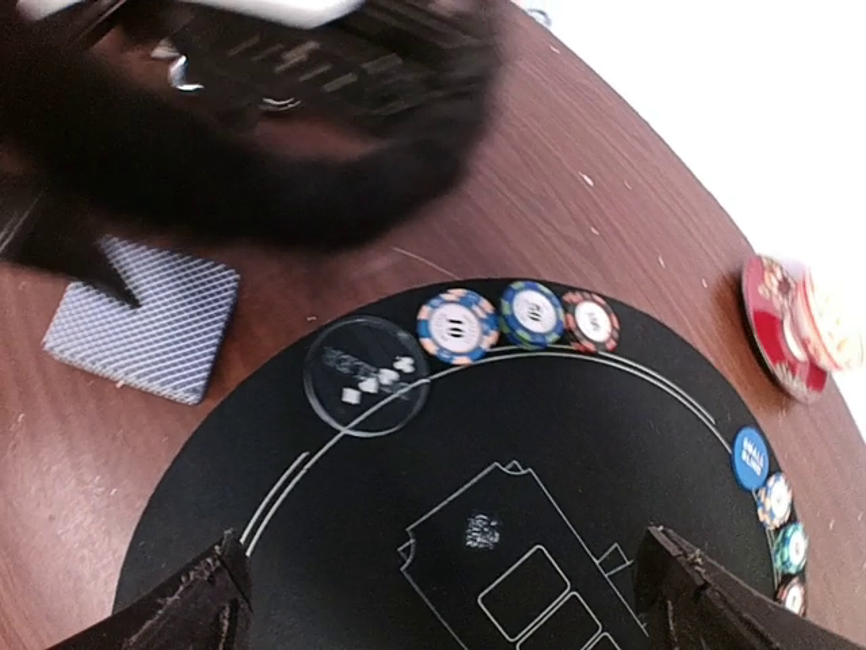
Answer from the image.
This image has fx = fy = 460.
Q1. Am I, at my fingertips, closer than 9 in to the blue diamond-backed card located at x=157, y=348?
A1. yes

